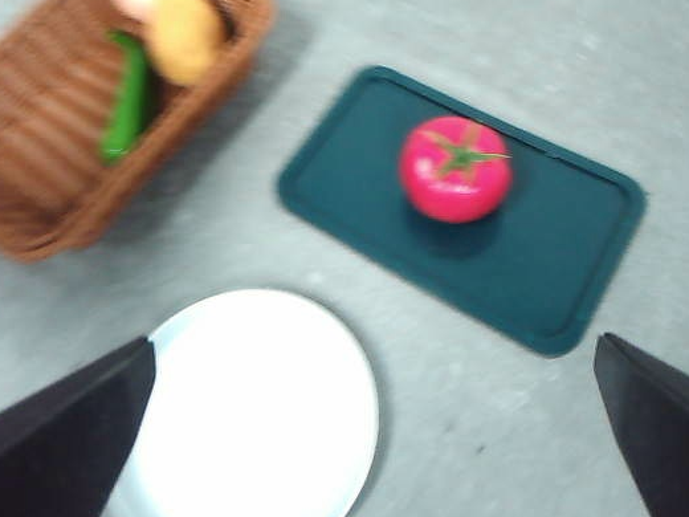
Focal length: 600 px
**Question:** I want to know how far the brown wicker basket is from the camera.
**Answer:** Approximately 51.4 cm.

**Question:** Quick one: is the glossy red tomato under 5 cm wide? Answer yes or no.
**Answer:** No.

